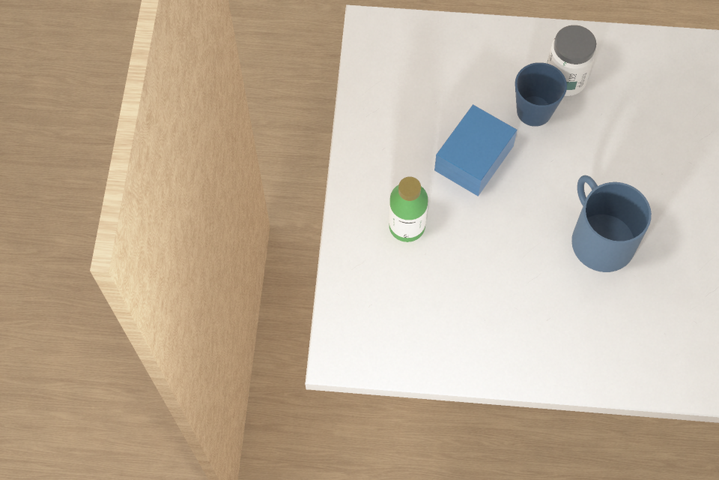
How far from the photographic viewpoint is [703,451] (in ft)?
8.112

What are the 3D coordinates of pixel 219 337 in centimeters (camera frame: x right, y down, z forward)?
(-24.3, 16.8, 205.8)

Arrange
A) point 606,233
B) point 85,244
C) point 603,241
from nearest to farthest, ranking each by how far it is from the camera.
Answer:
point 603,241 → point 606,233 → point 85,244

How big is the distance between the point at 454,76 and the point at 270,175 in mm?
1005

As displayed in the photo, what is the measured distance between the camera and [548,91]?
5.776ft

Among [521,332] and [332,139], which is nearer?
[521,332]

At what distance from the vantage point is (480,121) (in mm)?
1711

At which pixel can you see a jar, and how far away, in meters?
(574, 56), 1.694 meters

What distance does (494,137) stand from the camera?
1.700 meters

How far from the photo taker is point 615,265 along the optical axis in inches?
64.91

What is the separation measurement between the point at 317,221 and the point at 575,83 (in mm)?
1046

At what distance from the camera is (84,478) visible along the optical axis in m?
2.460

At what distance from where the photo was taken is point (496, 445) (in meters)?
2.481

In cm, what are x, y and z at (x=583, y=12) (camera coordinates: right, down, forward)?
(54.8, -55.8, 291.2)

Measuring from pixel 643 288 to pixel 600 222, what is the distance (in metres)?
0.113

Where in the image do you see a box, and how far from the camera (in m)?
(475, 150), 1.692 m

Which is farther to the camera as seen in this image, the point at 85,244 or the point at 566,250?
the point at 85,244

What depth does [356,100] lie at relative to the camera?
1.786 m

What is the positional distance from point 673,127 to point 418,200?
0.435 m
